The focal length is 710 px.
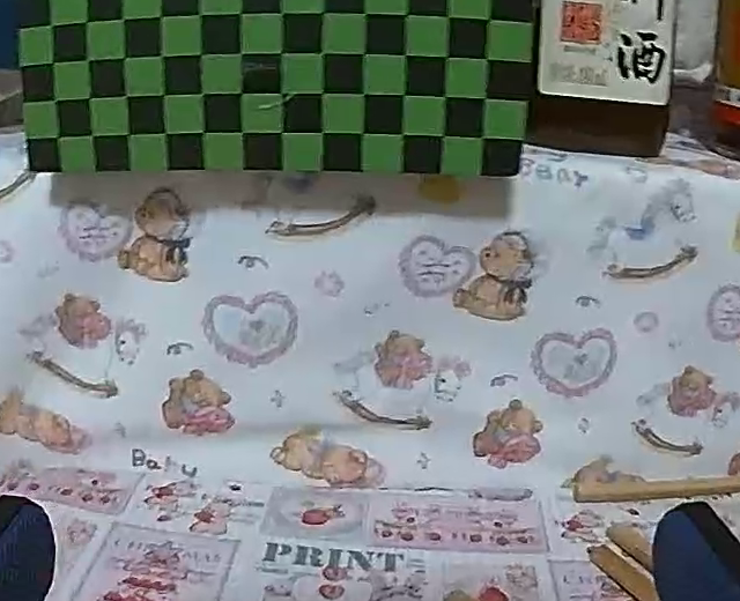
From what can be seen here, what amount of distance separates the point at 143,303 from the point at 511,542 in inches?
6.96

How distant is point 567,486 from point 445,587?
8.8cm

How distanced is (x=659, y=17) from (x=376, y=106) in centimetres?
13.6

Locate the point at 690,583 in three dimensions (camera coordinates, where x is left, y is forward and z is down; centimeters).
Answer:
(-4.7, 8.9, 4.1)

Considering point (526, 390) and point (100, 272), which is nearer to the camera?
point (100, 272)

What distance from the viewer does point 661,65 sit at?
0.886 feet

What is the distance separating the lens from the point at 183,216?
26.1cm

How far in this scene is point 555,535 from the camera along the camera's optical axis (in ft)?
0.909

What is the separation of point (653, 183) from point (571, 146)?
0.042 metres

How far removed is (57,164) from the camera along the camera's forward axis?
23.1 centimetres

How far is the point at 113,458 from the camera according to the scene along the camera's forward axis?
0.299 metres

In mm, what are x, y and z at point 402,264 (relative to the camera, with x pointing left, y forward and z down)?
(-12, 268, -14)

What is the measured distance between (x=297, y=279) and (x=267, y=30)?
3.75 inches

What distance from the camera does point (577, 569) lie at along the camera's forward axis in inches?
10.11

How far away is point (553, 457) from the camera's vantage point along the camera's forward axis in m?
0.304

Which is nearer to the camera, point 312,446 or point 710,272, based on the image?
point 710,272

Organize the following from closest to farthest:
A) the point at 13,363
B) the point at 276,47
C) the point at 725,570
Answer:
1. the point at 725,570
2. the point at 276,47
3. the point at 13,363

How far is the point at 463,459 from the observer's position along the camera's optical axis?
0.303 metres

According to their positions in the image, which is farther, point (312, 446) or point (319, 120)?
point (312, 446)

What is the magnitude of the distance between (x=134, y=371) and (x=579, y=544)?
198mm

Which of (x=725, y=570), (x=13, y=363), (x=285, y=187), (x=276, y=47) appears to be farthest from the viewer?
(x=13, y=363)

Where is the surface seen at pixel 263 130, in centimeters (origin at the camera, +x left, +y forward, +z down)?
(3.5, 22.8, -5.6)

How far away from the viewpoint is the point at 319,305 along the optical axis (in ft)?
0.896
